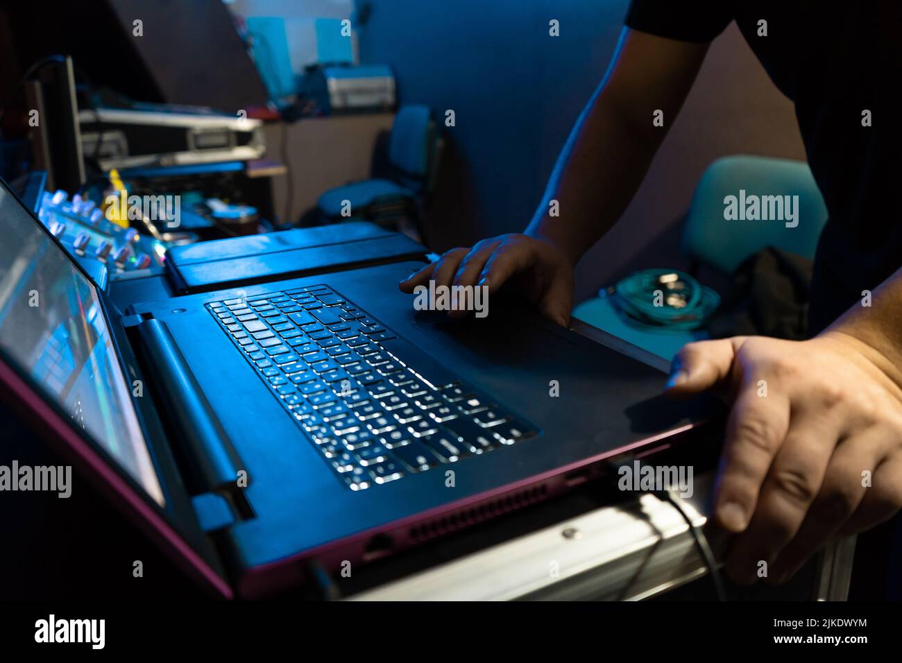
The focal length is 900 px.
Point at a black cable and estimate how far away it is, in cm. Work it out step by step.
Position in the image: (689, 523)
Endpoints: (626, 456), (725, 599)
Size in pixels = √((725 − 626)² + (599 − 456)²) = 174 px
Real size ≈ 12.0 cm
Distance = focal length × real size ÷ size in pixels = 900 × 12.0 ÷ 174 = 62.1 cm
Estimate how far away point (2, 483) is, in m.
0.671
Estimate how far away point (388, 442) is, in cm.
62.8
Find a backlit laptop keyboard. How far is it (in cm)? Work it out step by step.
Position in the image: (361, 388)
Endpoints: (207, 304), (480, 453)
Size in pixels = √((480 − 207)² + (453 − 304)²) = 311 px
Real size ≈ 23.7 cm
Distance = focal length × real size ÷ size in pixels = 900 × 23.7 ÷ 311 = 68.6 cm
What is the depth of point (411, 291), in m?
0.866
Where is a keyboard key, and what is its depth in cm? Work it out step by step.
Position in the image: (471, 434)
Endpoints: (447, 422), (495, 446)
Size in pixels = √((495 − 447)² + (446 − 422)²) = 54 px
Real size ≈ 3.7 cm
Distance = focal length × real size ÷ size in pixels = 900 × 3.7 ÷ 54 = 61.7 cm
